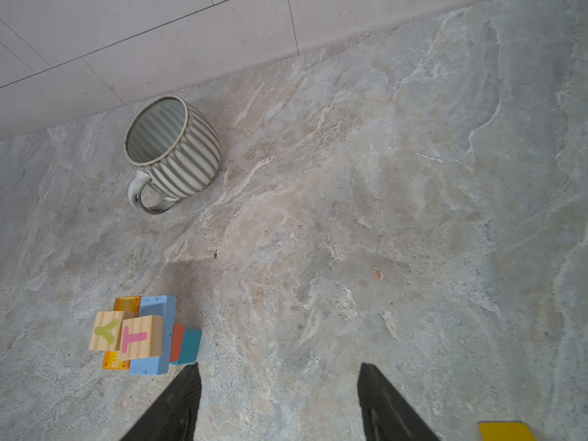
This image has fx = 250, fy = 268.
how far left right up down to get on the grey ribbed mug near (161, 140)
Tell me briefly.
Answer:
13.9 centimetres left and 5.1 centimetres up in the gripper frame.
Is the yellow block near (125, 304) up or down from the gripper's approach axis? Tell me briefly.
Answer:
Go down.
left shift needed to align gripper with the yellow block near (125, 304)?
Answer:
yes
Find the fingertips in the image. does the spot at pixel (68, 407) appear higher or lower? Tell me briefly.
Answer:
In the image, the spot at pixel (68, 407) appears lower than the fingertips.
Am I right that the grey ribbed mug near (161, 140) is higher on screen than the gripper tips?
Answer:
Yes.
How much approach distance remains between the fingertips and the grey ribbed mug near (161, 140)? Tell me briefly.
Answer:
Approx. 26.5 centimetres.
